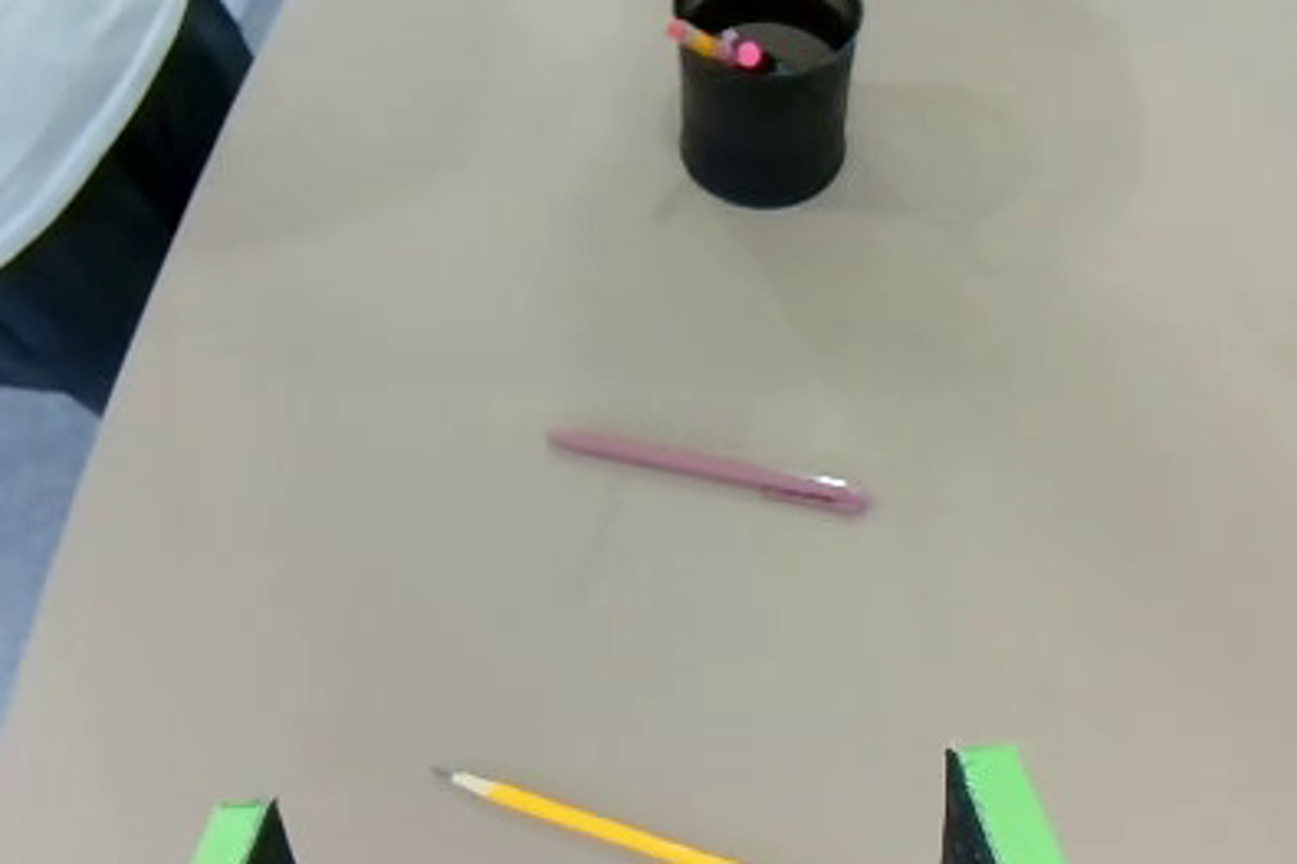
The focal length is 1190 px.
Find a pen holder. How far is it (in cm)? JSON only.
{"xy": [763, 139], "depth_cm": 51.3}
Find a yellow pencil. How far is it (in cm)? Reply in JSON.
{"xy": [500, 793], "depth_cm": 46.6}
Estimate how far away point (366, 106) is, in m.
0.607
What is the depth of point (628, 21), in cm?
61.3
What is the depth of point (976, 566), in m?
0.488
